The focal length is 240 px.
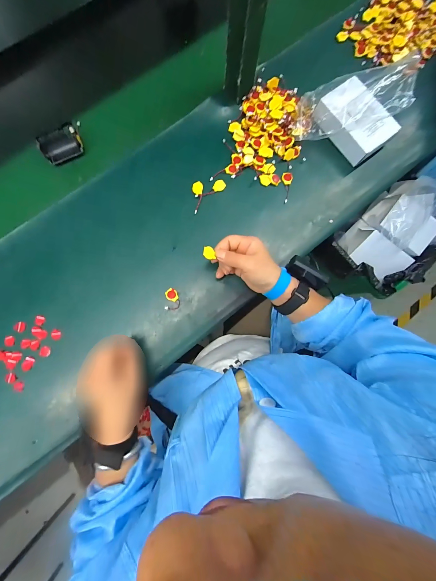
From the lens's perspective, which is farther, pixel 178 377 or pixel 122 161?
pixel 178 377

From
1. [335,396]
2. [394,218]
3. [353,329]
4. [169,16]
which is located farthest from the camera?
[394,218]

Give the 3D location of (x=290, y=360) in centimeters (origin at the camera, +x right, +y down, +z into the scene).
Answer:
(10.2, 9.8, 34.0)

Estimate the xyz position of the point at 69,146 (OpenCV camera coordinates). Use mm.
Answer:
(-279, -271, 457)

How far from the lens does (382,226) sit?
59.7cm

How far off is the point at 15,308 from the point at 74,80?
52.6 centimetres

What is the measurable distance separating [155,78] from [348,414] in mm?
639

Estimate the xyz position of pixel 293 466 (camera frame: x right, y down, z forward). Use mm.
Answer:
(71, 166, 230)

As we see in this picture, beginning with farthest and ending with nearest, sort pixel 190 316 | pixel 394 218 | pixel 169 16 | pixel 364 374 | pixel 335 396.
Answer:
1. pixel 394 218
2. pixel 169 16
3. pixel 190 316
4. pixel 364 374
5. pixel 335 396

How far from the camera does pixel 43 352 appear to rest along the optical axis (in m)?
0.417

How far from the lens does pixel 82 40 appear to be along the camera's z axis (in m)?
0.531

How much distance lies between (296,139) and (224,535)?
0.551 meters

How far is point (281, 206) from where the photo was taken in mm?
472

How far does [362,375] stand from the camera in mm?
307

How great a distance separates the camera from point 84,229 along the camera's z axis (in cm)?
41.5

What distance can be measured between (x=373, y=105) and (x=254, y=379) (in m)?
0.478

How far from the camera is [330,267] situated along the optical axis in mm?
651

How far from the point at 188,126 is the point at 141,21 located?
32.6 centimetres

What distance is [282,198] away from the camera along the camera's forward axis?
0.467m

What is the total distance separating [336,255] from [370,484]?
548 mm

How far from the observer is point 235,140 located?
476mm

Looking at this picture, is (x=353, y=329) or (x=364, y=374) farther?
(x=353, y=329)

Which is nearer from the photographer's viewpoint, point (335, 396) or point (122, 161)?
point (335, 396)
